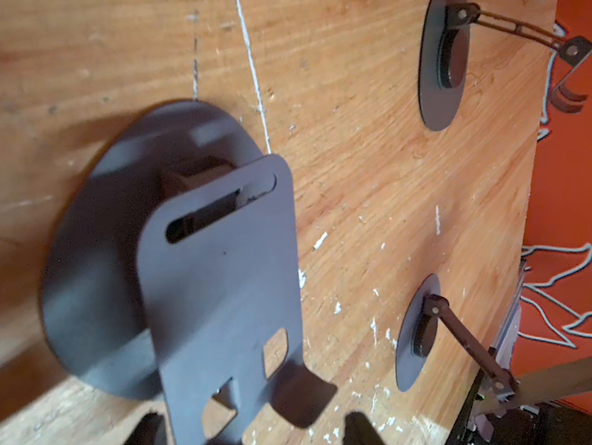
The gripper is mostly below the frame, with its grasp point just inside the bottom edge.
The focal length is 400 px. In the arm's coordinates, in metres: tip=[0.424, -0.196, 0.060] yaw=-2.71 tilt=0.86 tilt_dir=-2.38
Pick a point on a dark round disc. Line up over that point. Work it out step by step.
Dark round disc: at (99, 335)
Going straight down, the gripper lands at: (203, 397)
Gap right in the picture: about -0.018 m
Gap up in the picture: about 0.017 m
Picture right, in the arm's axes = (cos(yaw), sin(yaw)) = (cos(-2.71), sin(-2.71)) = (-0.908, -0.418)
Picture up, in the arm's axes = (-sin(yaw), cos(yaw)) = (0.418, -0.908)
Move = gap right * picture right + gap up * picture up = -0.018 * (-0.908, -0.418) + 0.017 * (0.418, -0.908) = (0.023, -0.008) m
Target = tip + move = (0.424, -0.196) + (0.023, -0.008) = (0.447, -0.204) m
Length of the move = sqrt(0.023^2 + (-0.008)^2) = 0.024 m
Lined up before moving (within 0.02 m)? 0.024 >= 0.02, so no
